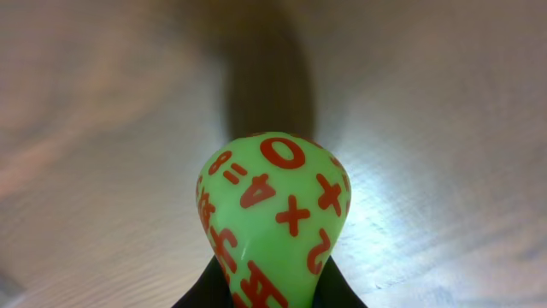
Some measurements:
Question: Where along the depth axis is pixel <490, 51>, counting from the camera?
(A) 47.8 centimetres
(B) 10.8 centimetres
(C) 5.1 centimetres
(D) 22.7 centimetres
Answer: B

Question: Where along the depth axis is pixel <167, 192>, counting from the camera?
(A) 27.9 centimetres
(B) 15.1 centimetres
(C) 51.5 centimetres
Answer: B

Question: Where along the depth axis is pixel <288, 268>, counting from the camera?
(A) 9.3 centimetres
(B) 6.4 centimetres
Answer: B

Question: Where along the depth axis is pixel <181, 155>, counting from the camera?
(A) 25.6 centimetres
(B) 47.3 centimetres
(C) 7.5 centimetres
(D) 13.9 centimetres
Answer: D

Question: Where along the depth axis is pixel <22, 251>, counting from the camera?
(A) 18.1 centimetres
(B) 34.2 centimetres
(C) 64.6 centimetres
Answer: A

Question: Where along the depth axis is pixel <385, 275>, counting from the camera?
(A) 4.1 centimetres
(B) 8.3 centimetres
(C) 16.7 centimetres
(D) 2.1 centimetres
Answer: C

